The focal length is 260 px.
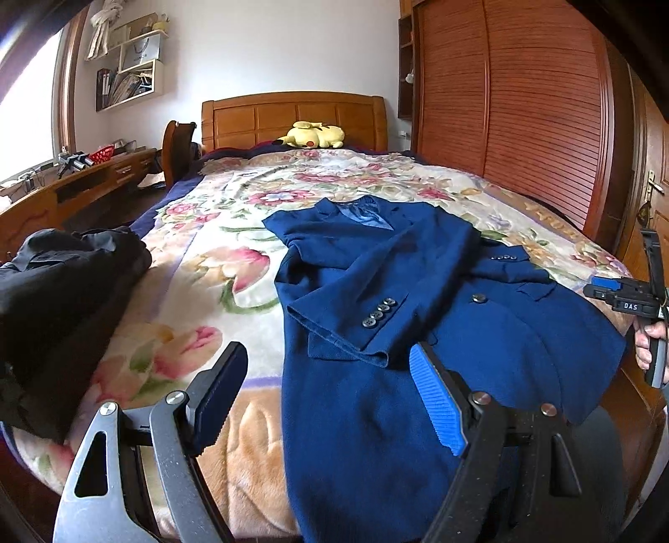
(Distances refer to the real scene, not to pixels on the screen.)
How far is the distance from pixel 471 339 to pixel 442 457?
0.127m

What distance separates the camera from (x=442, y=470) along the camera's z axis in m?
0.126

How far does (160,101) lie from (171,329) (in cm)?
207.7

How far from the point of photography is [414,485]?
0.120 meters

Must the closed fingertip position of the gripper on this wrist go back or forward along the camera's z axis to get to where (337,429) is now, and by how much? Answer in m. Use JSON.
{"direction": "forward", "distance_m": 0.027}

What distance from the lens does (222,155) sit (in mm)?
1434

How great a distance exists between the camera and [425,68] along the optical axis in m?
1.228

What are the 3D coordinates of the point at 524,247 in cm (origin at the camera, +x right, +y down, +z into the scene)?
(46.5, -7.8, 47.5)

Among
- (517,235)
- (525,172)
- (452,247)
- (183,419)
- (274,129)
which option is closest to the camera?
(183,419)

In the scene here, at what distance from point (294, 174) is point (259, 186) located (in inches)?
8.87

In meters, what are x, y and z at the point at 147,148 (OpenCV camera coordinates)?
(-1.421, -1.049, 1.470)

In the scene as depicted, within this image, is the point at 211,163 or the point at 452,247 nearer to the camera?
the point at 452,247

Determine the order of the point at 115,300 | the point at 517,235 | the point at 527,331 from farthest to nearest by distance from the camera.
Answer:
the point at 517,235 > the point at 115,300 > the point at 527,331

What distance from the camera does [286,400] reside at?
0.573ft

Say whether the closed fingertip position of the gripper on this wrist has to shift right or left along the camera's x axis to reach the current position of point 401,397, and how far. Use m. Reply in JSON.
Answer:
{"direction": "right", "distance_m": 0.058}

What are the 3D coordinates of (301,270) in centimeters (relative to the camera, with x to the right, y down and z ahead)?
(-3.6, -1.4, 35.9)

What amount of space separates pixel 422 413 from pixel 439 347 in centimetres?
7.8

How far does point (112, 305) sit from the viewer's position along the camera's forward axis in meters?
0.249

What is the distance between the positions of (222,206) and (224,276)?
40.6 centimetres

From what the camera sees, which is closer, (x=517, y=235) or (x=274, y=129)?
(x=517, y=235)

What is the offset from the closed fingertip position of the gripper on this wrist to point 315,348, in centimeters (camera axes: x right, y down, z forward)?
(-1.0, 2.6, 9.8)

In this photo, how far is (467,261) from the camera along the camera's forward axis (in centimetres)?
35.4

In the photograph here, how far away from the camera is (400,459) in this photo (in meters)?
0.137

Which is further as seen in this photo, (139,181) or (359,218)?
(139,181)

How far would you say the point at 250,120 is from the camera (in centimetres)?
153.5

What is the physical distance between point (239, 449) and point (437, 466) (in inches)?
5.37

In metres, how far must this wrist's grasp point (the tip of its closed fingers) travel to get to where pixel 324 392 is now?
0.074
